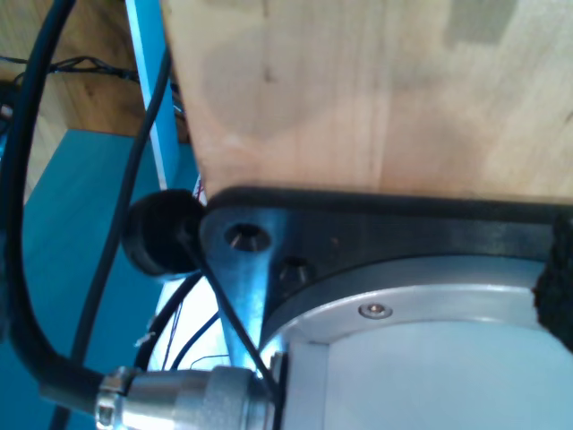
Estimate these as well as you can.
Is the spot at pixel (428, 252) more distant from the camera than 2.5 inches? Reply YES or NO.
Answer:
YES
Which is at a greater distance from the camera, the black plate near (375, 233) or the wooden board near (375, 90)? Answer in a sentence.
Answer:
Out of the black plate near (375, 233) and the wooden board near (375, 90), the one further from the camera is the black plate.
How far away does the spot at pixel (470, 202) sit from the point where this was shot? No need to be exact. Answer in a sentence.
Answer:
The spot at pixel (470, 202) has a depth from the camera of 5 inches.
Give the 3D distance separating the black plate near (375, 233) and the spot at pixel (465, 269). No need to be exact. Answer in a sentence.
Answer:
The straight-line distance between the black plate near (375, 233) and the spot at pixel (465, 269) is 1 inch.
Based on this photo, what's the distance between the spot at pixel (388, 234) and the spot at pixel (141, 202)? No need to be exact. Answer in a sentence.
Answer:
The direct distance between the spot at pixel (388, 234) and the spot at pixel (141, 202) works out to 3 inches.
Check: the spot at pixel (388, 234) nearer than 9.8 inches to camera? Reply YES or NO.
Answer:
YES
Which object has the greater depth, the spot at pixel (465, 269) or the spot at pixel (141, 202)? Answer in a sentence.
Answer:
For the spot at pixel (465, 269) versus the spot at pixel (141, 202), the deeper object is the spot at pixel (141, 202).
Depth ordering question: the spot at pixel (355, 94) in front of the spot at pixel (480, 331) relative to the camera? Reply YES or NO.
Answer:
YES
